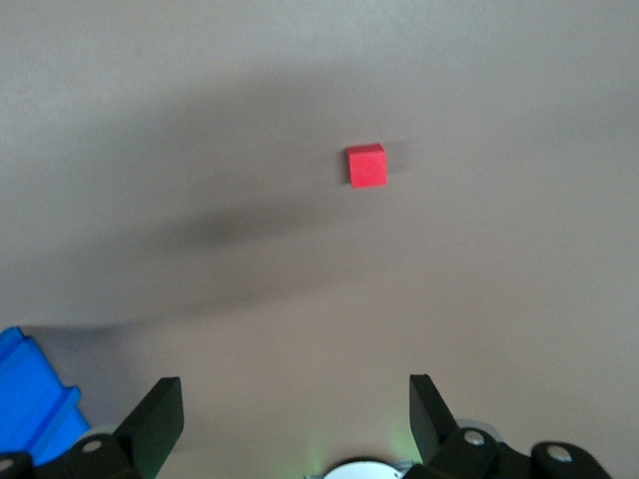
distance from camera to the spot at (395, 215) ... 44 cm
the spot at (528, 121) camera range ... 40 cm
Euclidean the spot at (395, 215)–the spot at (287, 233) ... 13 cm
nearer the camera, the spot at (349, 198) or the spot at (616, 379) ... the spot at (349, 198)
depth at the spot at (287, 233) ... 45 cm
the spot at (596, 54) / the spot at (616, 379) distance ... 47 cm
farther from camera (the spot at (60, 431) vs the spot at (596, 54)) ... the spot at (60, 431)
